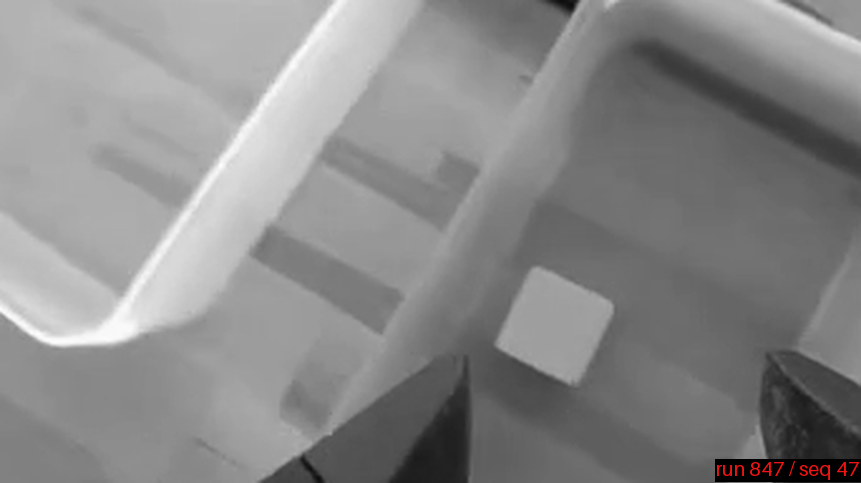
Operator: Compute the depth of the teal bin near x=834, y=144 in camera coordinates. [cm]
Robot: 29.6
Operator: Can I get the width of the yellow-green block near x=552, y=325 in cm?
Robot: 3.2
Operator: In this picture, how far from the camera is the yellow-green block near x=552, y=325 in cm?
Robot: 26.6
